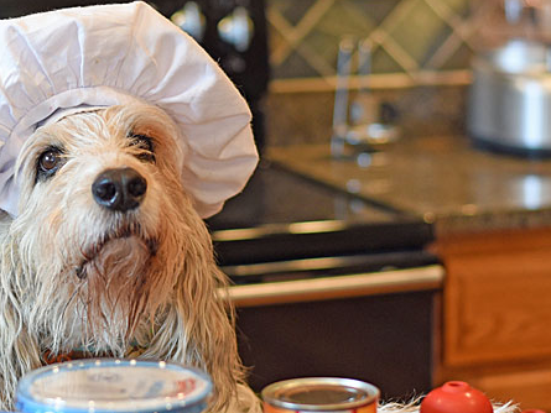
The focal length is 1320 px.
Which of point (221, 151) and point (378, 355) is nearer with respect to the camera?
point (221, 151)

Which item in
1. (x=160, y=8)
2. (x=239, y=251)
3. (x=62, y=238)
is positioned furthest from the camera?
(x=160, y=8)

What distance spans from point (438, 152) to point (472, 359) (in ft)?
2.12

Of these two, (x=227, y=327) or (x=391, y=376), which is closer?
(x=227, y=327)

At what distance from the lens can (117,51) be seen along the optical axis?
3.84 feet

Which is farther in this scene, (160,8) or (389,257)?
(160,8)

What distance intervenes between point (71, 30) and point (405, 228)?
3.26 feet

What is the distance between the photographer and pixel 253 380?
76.6 inches

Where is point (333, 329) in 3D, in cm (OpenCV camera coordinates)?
(9, 19, 200)

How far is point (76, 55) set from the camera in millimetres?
1163

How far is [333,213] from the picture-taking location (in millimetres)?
2086

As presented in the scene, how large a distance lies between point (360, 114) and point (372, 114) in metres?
0.02

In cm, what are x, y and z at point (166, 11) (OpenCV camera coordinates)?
(-20, -35, 240)

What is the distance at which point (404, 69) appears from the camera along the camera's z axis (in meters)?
2.81

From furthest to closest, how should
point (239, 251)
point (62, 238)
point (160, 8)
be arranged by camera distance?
point (160, 8) > point (239, 251) > point (62, 238)

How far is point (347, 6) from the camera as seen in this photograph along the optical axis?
9.03ft

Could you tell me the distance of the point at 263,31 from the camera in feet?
8.14

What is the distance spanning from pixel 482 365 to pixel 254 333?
17.2 inches

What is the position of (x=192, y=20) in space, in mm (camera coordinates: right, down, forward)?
(-150, -337, 2406)

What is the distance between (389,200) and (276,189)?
0.77 feet

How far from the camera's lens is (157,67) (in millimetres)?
1198

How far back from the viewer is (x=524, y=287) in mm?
2168

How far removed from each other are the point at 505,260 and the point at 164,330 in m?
0.99
